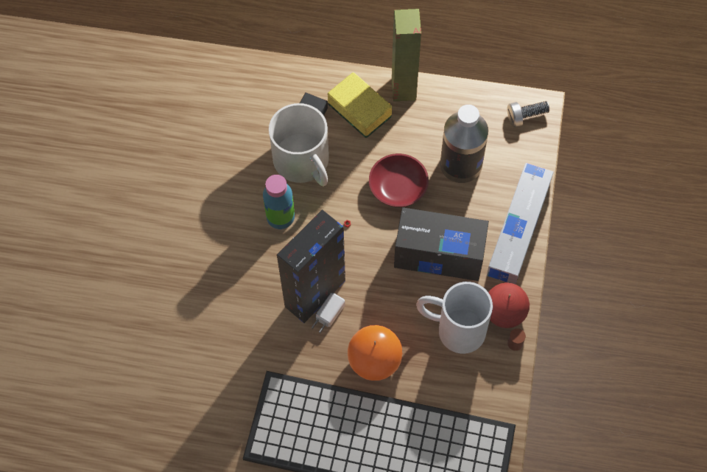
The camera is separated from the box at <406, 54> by 1.83 metres.
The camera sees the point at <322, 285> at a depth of 1.75 metres.
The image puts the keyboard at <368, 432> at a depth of 1.71 metres.
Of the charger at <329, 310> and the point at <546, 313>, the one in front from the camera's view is the charger at <329, 310>.
